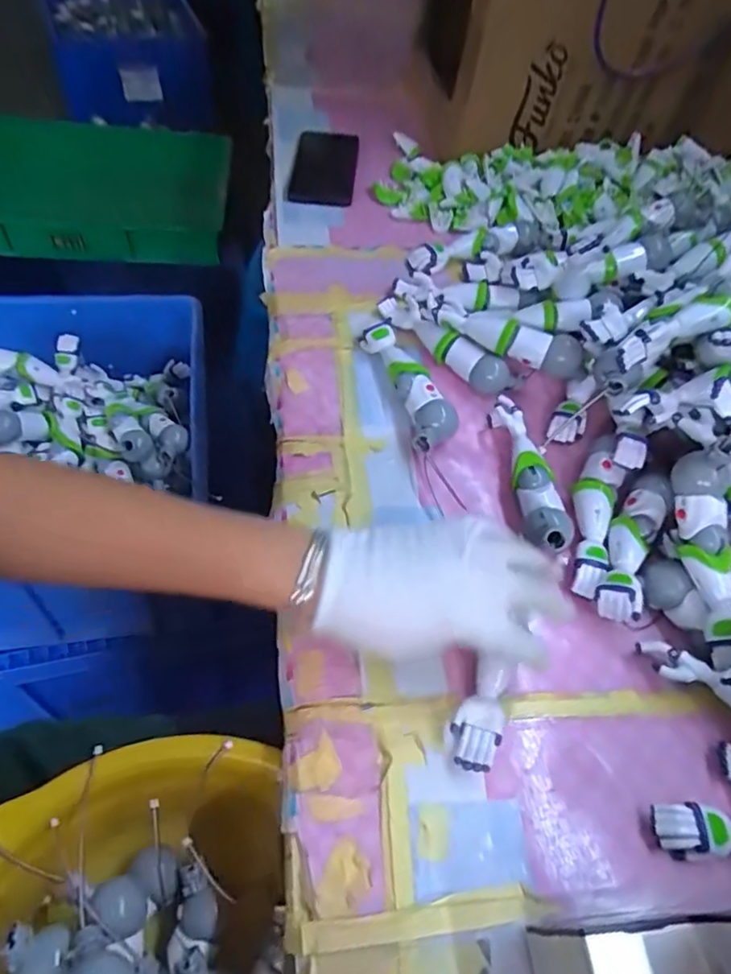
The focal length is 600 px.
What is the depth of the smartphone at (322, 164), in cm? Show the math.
Edge pixels: (326, 132), (317, 205)
True size parallel to the image plane: about 9.2 cm
Size in pixels = sqrt((326 - 317)^2 + (205 - 132)^2) = 74 px
Depth = focal length * true size / size in pixels = 600 * 9.2 / 74 = 74.6 cm
